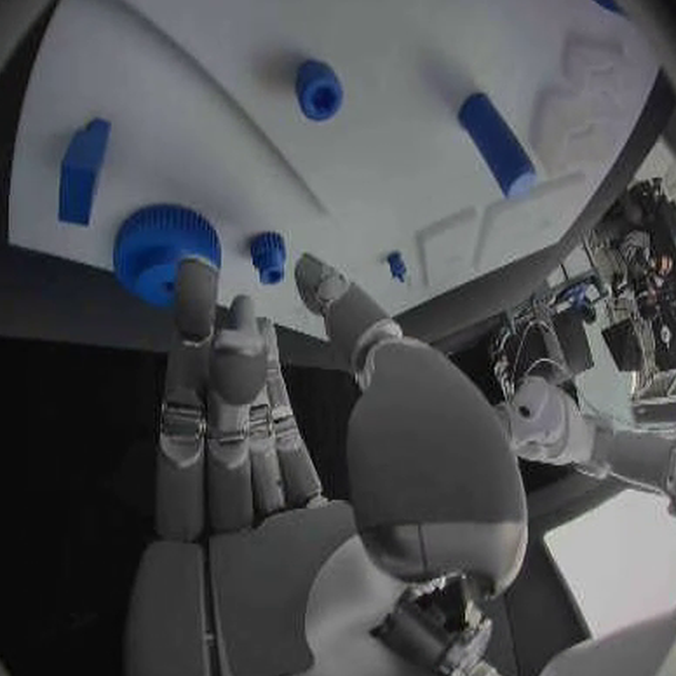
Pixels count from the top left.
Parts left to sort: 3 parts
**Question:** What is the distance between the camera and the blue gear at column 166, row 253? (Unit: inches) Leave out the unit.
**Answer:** 3.8

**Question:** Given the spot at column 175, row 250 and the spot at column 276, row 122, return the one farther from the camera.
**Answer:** spot at column 175, row 250

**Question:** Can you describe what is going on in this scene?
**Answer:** A grey robotic hand reaches toward a white surface with several blue parts of different shapes spread across it. Another robotic arm or hand is visible on the right, with cables and equipment in the background.

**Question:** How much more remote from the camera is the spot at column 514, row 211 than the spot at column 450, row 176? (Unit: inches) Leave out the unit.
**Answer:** 1.7

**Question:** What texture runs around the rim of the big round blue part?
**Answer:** Its rim is covered in fine ridges, like small teeth.

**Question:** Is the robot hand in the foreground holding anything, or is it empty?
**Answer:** The hand is empty, with its fingers reaching toward the white surface.

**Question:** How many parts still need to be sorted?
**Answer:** 3 parts

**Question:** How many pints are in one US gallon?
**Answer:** 8 pints

